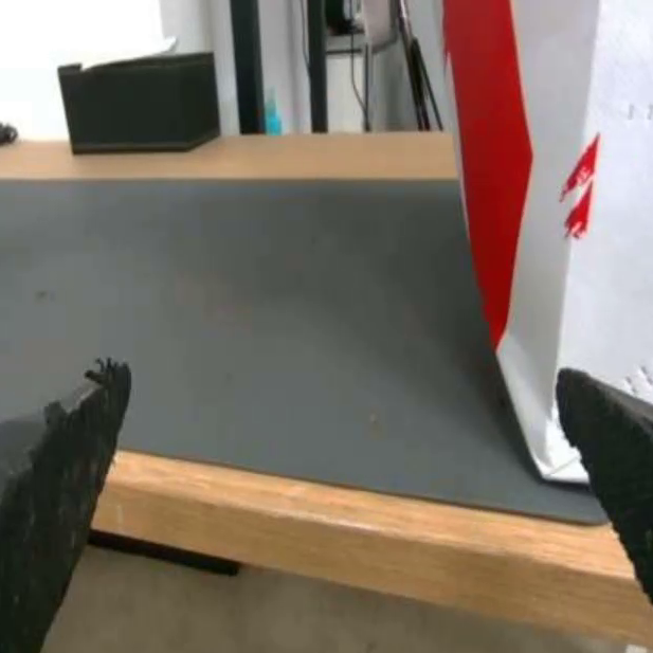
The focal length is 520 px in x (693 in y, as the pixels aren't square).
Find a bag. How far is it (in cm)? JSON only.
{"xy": [632, 133], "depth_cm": 18.0}
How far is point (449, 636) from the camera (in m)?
1.083
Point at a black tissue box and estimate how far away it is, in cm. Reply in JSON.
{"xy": [145, 104], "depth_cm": 75.3}
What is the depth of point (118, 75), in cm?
74.4
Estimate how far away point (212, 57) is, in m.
0.819
